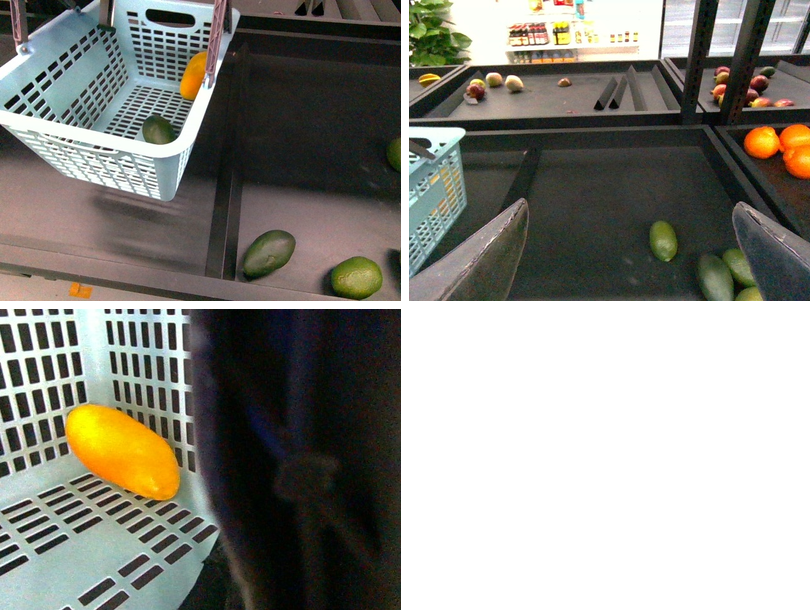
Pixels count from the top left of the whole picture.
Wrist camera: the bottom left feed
1. which is deeper point (127, 592) or the mango at (122, 451)
The mango at (122, 451) is more distant.
2. which is deeper point (25, 419) or point (3, 572)
Point (25, 419) is more distant.
3. What distance is point (153, 379) from the camera at (cm)?
Estimated at 29.0 cm.
4. Give the depth of point (41, 483) relative to the camera. Report lengths in cm.
Estimated at 32.3 cm.
5. Could you tell me how far apart point (25, 419) and the mango at (122, 451) really are (cm)?
It comes to 8.8 cm.
6. Point (135, 441) closer than 52 cm to the lens? (yes/no)
yes
